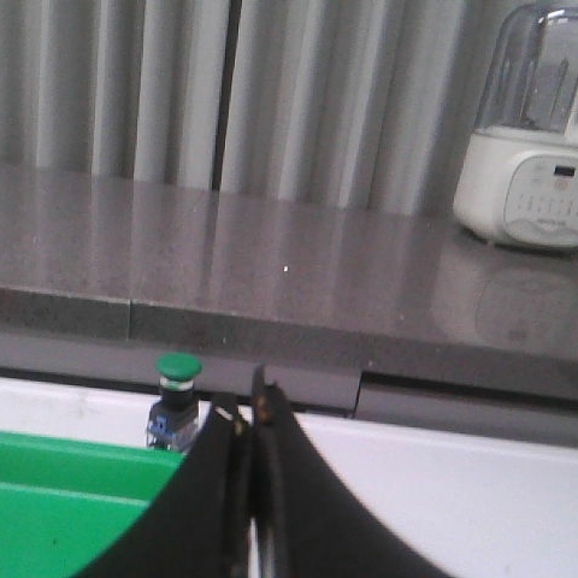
Horizontally, the green button near (176, 366) is offset from the gripper to the left.
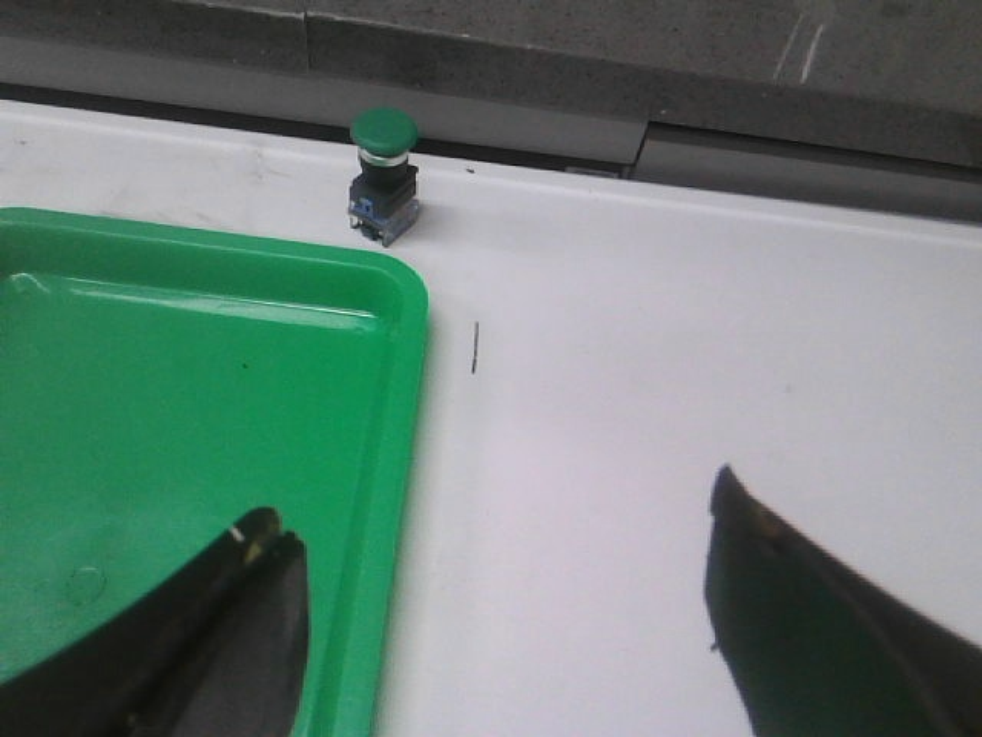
Horizontally, the green button near (384, 131) is offset from the gripper to the left.
